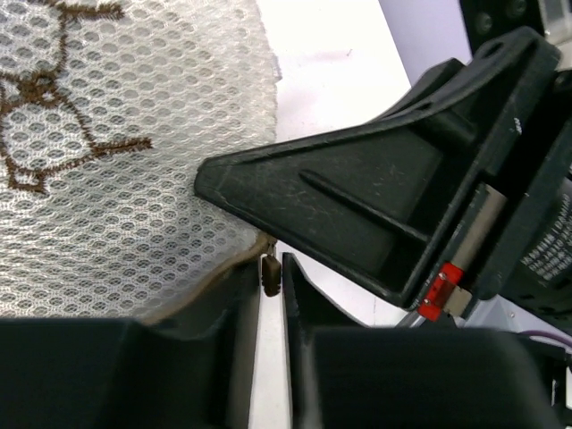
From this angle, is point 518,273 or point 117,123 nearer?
point 117,123

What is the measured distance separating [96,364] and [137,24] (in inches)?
3.97

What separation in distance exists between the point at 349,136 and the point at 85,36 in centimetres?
8.3

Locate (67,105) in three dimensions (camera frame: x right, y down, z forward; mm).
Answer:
(-60, -31, 96)

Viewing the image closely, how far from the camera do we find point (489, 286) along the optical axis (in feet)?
0.371

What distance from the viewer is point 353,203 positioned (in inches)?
4.62

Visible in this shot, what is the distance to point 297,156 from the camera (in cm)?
11.6

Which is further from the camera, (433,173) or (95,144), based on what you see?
(433,173)

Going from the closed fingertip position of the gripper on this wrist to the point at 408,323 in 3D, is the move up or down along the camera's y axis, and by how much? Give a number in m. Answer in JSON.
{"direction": "down", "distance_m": 0.113}

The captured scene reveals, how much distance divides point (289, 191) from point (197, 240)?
35 millimetres

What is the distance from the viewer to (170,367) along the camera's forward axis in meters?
0.047

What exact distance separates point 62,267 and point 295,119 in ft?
1.030

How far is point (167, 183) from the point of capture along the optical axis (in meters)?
0.110

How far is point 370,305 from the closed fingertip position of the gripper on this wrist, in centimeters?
28.2

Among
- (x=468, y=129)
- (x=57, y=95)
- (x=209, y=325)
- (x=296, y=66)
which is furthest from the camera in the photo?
(x=296, y=66)

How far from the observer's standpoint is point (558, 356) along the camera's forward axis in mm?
297

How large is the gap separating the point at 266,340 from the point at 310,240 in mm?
220

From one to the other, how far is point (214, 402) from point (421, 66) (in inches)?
24.08

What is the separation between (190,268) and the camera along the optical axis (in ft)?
0.395

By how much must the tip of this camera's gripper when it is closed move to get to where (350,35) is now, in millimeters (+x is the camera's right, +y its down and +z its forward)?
(95, -264, 321)

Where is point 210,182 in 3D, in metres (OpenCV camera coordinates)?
(-0.024, -0.011, 0.113)

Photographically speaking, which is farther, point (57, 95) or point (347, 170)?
point (347, 170)

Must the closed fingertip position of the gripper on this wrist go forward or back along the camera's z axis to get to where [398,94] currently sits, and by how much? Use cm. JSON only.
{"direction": "forward", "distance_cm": 36.6}

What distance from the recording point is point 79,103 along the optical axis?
0.097 meters

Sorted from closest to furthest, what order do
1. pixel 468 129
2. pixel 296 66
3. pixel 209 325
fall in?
pixel 209 325 < pixel 468 129 < pixel 296 66

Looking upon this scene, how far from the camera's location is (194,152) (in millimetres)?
114

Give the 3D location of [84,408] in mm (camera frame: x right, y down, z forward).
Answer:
(-17, 16, 30)
